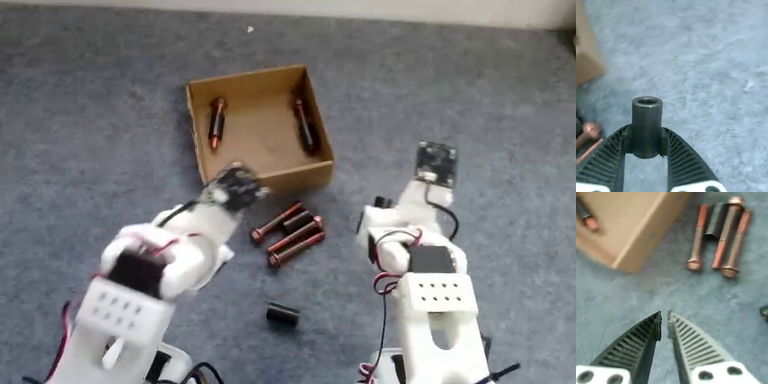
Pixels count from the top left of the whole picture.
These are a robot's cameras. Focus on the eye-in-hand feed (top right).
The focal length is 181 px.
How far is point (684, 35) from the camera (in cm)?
18.7
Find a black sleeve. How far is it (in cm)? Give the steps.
Location: (647, 126)
Edge pixels: (645, 158), (647, 96)
Apparent span = √((647 − 645)² + (158 − 96)²) = 62 px
Real span ≈ 3.9 cm
Depth = focal length × real span ÷ apparent span = 181 × 3.9 ÷ 62 = 11.4 cm
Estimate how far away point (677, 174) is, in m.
0.08
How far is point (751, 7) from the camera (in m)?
0.18
